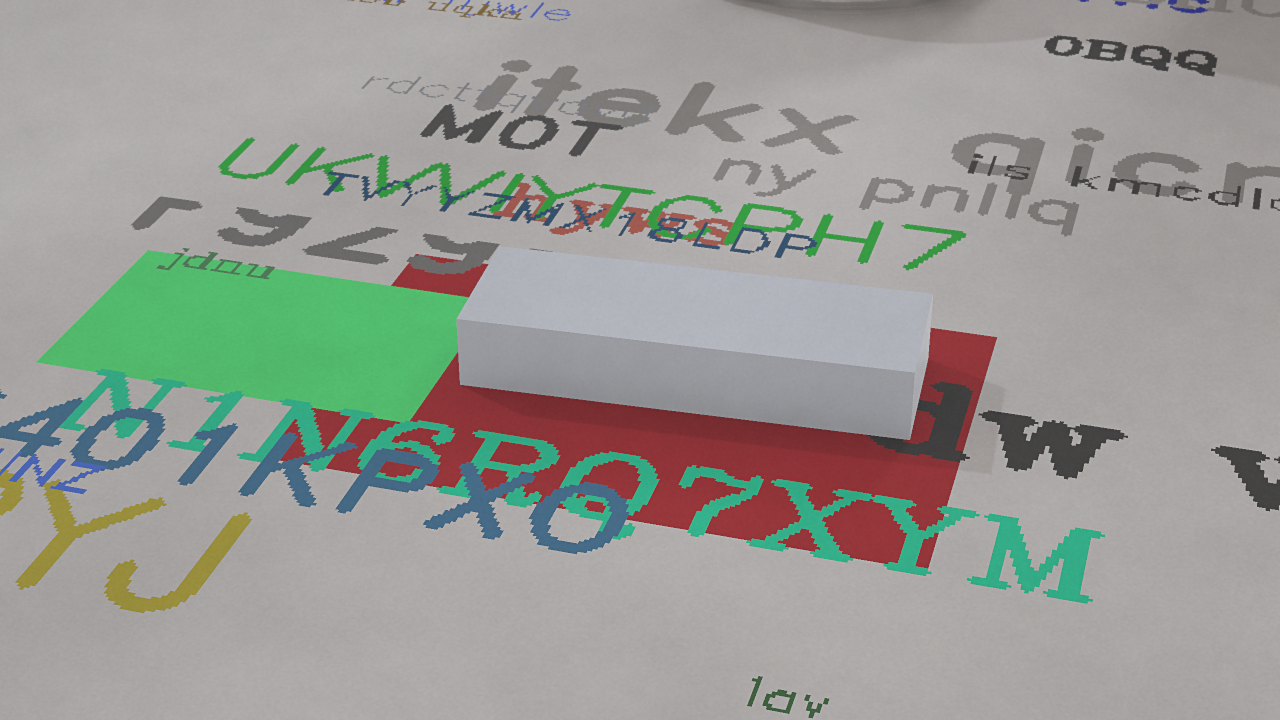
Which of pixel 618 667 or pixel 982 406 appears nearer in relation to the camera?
pixel 618 667

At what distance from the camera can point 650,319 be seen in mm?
414

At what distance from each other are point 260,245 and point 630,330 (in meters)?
0.101

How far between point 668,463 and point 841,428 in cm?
3.4

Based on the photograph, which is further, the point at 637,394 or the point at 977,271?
the point at 977,271

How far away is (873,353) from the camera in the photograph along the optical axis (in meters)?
0.403

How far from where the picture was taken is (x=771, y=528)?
0.382 m

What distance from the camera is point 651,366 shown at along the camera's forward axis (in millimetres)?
410

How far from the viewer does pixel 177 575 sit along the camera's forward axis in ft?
1.218

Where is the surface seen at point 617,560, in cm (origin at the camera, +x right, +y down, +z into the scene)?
(-0.4, 3.4, 37.4)

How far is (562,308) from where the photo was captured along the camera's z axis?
1.370 feet

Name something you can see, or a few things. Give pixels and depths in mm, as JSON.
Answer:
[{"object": "block", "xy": [697, 341], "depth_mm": 407}]

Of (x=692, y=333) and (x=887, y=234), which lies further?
(x=887, y=234)

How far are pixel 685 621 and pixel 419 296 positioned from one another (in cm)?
11.9

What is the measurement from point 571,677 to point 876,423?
0.088m

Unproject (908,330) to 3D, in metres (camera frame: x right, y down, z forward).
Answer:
(0.050, -0.006, 0.410)

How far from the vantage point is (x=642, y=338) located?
1.339 feet

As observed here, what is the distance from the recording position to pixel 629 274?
16.88 inches
